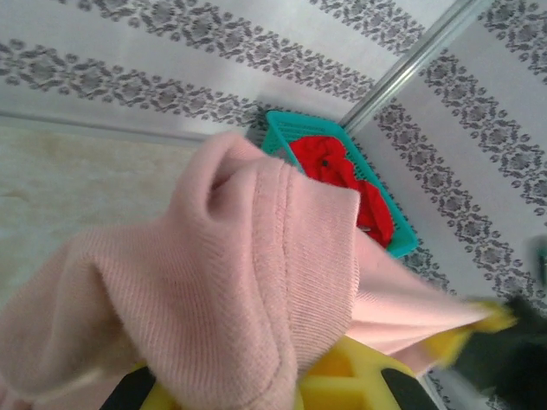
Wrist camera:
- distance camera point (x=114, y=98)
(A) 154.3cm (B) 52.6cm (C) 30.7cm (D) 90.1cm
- B
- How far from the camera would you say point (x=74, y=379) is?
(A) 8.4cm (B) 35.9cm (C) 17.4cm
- A
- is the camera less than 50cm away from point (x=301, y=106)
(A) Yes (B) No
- B
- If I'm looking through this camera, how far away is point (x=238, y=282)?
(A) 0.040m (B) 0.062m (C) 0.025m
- B
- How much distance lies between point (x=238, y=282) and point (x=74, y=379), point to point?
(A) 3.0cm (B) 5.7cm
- B
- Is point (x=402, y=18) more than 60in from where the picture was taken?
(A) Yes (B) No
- B
